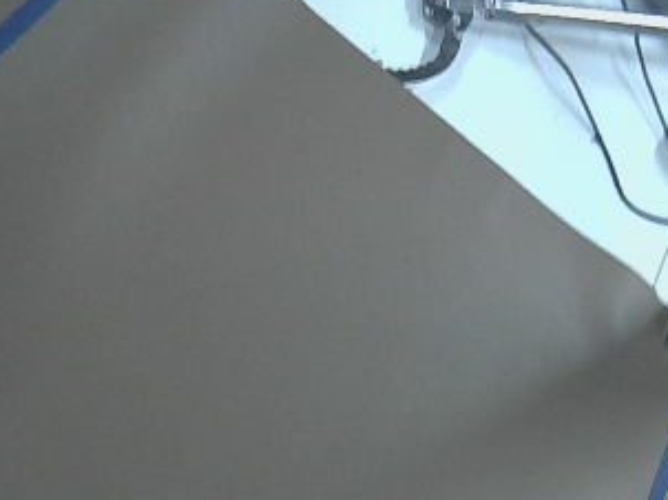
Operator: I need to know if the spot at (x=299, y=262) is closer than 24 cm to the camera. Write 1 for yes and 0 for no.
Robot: 0
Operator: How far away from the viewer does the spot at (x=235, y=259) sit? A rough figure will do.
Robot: 48 cm
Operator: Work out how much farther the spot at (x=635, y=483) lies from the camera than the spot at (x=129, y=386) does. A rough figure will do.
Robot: 10 cm
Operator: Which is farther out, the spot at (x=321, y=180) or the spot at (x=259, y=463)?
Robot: The spot at (x=321, y=180)
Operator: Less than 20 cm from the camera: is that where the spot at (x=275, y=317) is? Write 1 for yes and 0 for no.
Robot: 0
